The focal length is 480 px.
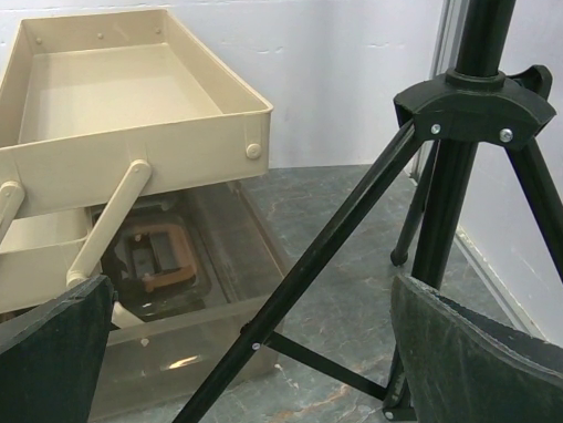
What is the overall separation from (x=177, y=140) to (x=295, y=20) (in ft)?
1.390

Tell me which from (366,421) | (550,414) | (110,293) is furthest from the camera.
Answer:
(366,421)

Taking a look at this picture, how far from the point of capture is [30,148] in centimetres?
24.6

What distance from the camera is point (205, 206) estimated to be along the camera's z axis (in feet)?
2.077

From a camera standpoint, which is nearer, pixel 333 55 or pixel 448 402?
pixel 448 402

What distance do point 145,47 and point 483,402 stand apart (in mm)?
588

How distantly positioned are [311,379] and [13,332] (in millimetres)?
340

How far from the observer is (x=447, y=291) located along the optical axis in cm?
50.3

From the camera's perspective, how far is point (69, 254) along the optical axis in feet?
0.939

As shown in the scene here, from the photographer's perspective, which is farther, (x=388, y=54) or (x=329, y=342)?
(x=388, y=54)

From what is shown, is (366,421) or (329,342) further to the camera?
(329,342)

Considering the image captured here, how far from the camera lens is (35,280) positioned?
286 mm

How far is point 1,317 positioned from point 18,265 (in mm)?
61

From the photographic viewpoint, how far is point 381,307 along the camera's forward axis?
48.1 centimetres

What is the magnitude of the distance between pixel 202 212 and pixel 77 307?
50.8 cm

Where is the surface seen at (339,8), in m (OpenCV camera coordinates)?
(0.073, -0.263, 0.634)

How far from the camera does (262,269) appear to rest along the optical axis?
525 mm

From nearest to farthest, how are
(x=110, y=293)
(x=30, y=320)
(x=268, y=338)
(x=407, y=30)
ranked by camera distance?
1. (x=30, y=320)
2. (x=110, y=293)
3. (x=268, y=338)
4. (x=407, y=30)

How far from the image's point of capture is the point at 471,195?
627mm

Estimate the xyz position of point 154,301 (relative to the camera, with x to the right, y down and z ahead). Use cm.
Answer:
(-13.0, 9.2, 47.5)

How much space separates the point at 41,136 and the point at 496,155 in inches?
19.28

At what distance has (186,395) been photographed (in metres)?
0.383

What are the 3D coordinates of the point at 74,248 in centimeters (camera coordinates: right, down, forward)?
(-12.8, 2.3, 28.6)
